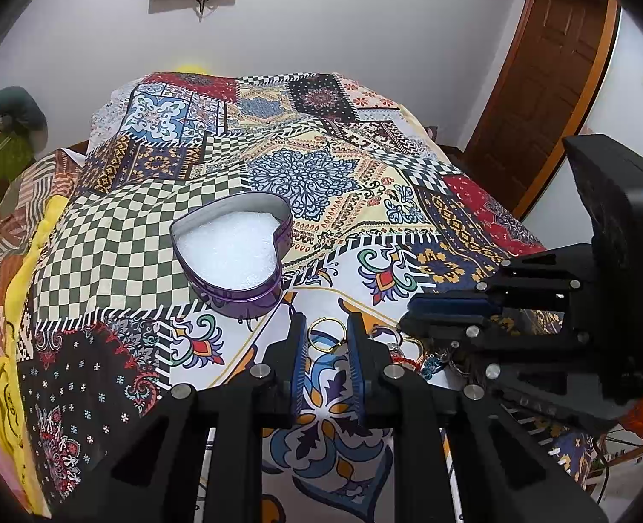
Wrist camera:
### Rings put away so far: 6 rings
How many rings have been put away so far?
So far, 6 rings have been put away.

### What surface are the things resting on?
A patchwork-patterned cloth

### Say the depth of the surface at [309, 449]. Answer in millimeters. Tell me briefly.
Looks like 103 mm.

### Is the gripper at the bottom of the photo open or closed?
The gripper is open, with a gap between its jaws.

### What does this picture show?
A black robot gripper reaches over a colourful patchwork-patterned cloth holding a purple heart-shaped box with a white lining and some ring-shaped pieces of jewellery, with a second black arm or gripper at the right.

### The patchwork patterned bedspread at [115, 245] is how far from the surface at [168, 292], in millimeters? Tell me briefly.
It comes to 80 mm.

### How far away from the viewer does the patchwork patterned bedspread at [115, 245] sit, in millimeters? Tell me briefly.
189 mm or so.

